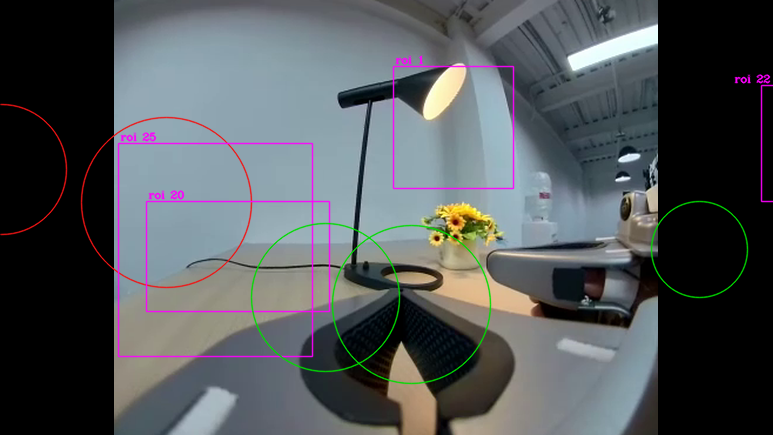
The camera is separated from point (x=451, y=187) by 125.1cm.
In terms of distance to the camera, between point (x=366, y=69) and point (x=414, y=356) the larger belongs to point (x=366, y=69).
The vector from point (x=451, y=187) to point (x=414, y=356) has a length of 129.0cm.
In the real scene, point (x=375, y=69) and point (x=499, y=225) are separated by 140.4cm, point to point.
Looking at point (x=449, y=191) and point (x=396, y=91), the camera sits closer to point (x=396, y=91).
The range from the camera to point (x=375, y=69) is 98.5cm.
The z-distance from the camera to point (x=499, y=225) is 111.7cm.
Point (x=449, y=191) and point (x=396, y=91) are 99.7cm apart.
